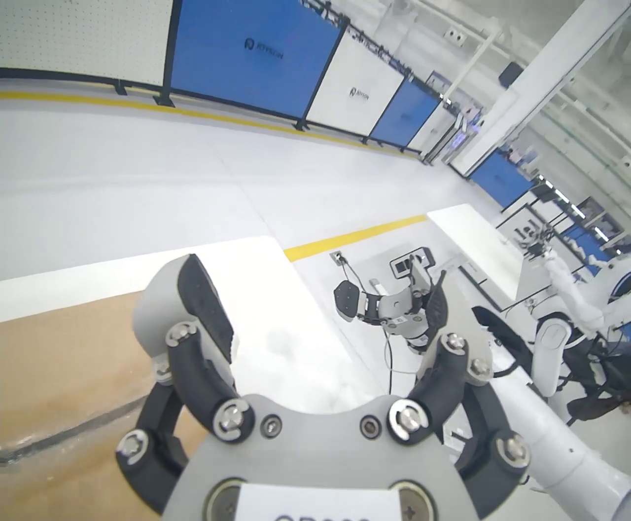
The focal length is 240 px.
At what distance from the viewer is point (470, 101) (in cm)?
490.1

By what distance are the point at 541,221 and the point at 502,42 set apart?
4801mm

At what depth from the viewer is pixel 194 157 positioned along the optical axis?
163.6cm

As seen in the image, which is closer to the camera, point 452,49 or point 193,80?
point 193,80

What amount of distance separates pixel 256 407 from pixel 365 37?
3282 millimetres

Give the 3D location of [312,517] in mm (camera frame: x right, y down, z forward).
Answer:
(-2, 51, 43)

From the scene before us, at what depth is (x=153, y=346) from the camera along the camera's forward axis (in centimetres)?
7.8

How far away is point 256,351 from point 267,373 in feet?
0.152

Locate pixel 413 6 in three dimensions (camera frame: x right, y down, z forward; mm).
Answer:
(1905, -5319, 4496)

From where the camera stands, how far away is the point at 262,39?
1.876 meters

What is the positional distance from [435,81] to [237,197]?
5721mm

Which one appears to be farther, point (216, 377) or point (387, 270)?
point (387, 270)

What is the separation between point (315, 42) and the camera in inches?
83.38

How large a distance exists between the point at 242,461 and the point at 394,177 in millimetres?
3800

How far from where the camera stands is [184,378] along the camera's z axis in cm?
6.6

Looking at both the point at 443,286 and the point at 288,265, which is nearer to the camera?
the point at 443,286

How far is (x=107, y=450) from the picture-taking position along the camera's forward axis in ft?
0.579

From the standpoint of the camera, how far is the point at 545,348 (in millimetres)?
1252

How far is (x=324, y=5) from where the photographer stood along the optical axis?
1.893 meters

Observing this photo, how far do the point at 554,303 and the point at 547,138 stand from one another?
5.784 meters

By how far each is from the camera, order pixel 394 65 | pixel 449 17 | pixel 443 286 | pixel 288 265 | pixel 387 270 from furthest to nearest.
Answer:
1. pixel 449 17
2. pixel 394 65
3. pixel 387 270
4. pixel 288 265
5. pixel 443 286

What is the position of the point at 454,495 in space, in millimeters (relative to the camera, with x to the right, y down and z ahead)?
(29, 51, 47)

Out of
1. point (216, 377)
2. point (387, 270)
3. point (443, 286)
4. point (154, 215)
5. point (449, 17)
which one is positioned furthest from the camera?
point (449, 17)
